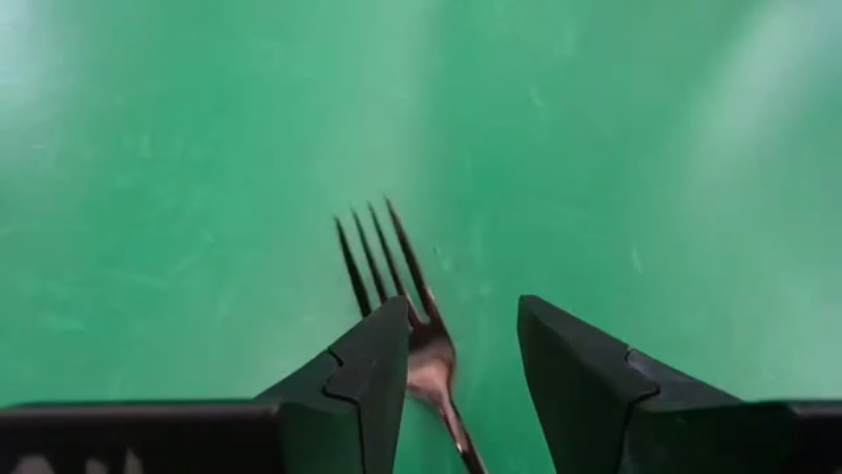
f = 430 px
### What move do the gripper fingers need, in their own frame, to reach the fork @ <420, 328>? Answer in cm.
left 1.2 / down 2.5 / forward 3.4

